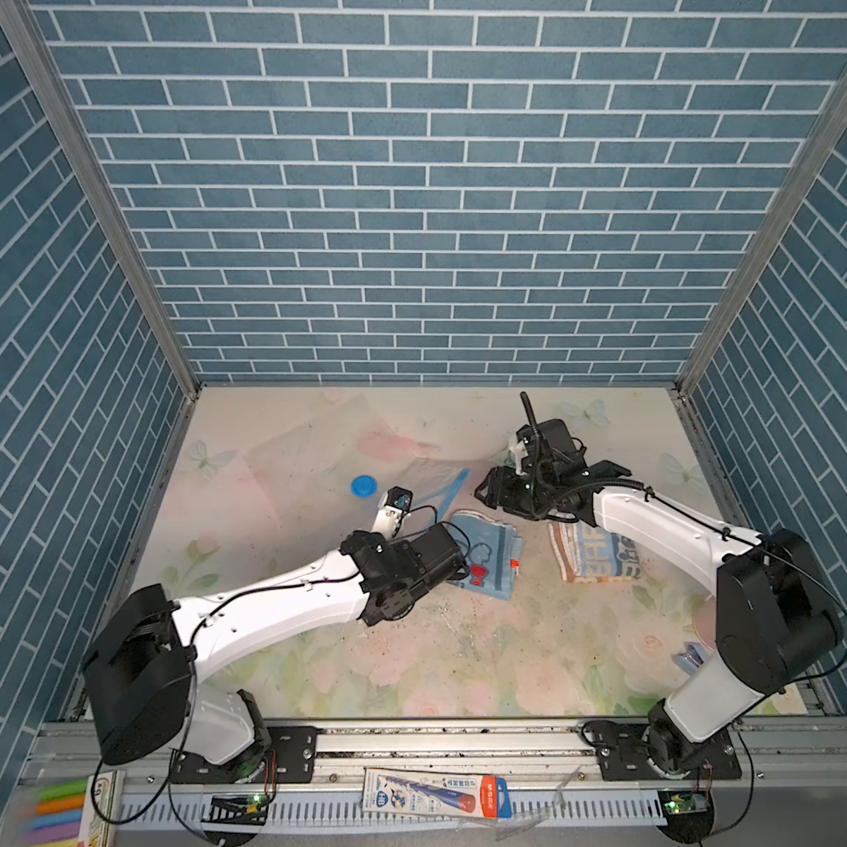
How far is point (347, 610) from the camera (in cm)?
52.9
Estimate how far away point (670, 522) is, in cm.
55.5
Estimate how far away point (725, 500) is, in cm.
109.0
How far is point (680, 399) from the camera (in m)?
1.259
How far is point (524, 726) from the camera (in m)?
0.789
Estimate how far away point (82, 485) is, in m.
0.866
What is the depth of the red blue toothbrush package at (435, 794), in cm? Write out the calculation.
Actual span ≈ 20.4 cm
Opposite edges: (362, 789), (508, 799)
Apparent span = √((508 - 362)² + (799 - 789)²) = 146 px
Focal length ≈ 520 px
Depth = focal length × actual span / apparent span = 520 × 20.4 / 146 = 72.7 cm
